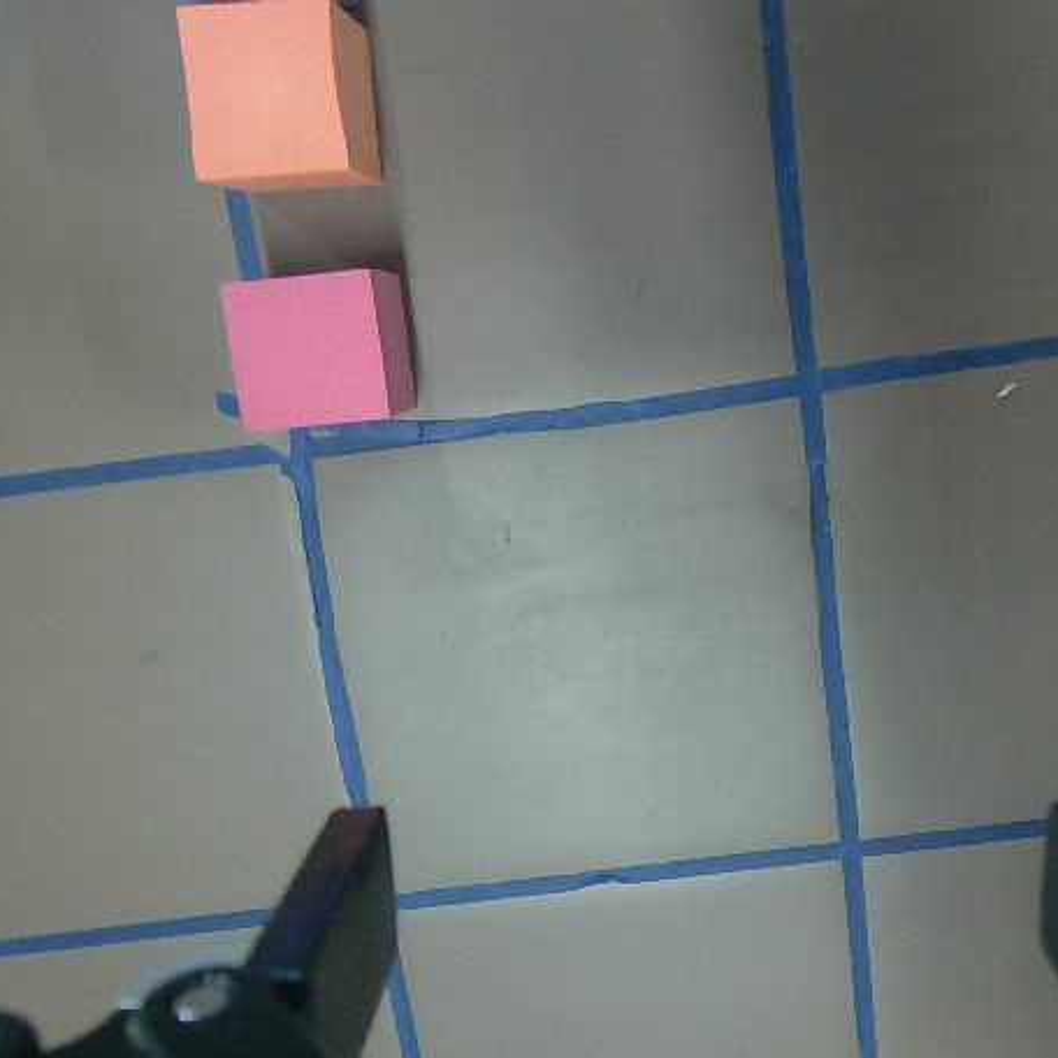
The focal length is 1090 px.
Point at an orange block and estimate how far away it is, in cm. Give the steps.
Pixel: (279, 80)
Opposite edges: (188, 103), (372, 86)
Size in the image = √((372 − 188)² + (103 − 86)²) = 185 px
Physical size ≈ 7.5 cm
Depth = focal length × physical size ÷ size in the image = 1090 × 7.5 ÷ 185 = 44.2 cm
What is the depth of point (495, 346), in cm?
49.0
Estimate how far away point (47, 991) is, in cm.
57.0
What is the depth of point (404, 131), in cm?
46.8
